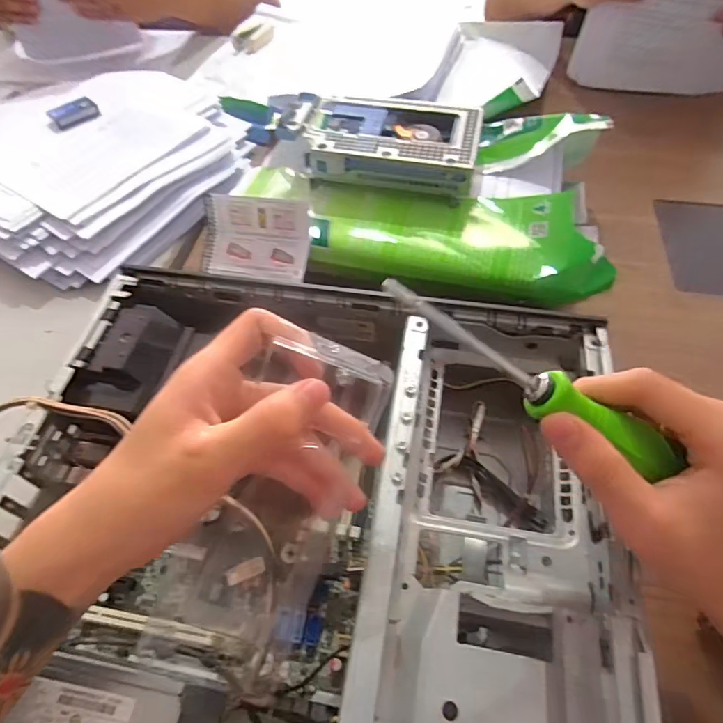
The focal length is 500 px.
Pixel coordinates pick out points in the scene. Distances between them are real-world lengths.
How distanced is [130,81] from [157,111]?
0.098m

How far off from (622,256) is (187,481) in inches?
20.54

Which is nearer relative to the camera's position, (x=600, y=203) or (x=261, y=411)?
(x=261, y=411)

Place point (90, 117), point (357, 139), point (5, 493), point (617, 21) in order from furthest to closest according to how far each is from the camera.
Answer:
point (617, 21) → point (90, 117) → point (357, 139) → point (5, 493)

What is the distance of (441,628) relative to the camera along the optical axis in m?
0.262

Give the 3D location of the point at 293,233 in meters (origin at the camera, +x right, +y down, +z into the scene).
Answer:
(-0.064, -0.121, 0.472)

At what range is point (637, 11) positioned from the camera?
0.691 metres

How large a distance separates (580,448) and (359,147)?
38.0 cm

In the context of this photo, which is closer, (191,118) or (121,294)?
(121,294)

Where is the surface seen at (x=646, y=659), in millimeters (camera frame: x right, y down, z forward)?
(131, 137, 230)

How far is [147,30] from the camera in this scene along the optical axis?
34.17 inches

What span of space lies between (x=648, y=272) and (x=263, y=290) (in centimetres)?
39.5

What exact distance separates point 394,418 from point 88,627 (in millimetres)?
241

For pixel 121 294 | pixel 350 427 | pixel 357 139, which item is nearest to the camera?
pixel 350 427

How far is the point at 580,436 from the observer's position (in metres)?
0.211

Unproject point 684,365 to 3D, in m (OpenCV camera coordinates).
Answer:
(0.331, 0.004, 0.512)

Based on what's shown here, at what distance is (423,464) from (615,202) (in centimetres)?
68.6

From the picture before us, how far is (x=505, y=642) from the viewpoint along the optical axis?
29.3cm

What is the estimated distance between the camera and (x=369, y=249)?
46.9 centimetres

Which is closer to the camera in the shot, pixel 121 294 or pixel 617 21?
pixel 121 294

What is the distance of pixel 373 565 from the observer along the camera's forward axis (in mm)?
263

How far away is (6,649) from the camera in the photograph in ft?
0.633

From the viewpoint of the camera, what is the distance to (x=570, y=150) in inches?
22.71
